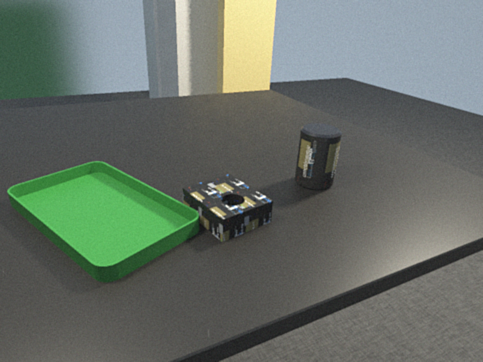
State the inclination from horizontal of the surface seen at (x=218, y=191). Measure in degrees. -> 0
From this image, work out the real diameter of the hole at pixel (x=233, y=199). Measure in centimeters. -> 3.7
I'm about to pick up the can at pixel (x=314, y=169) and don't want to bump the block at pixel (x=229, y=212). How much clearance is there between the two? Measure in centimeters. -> 12.7
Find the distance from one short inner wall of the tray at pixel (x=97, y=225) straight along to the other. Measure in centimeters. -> 28.4
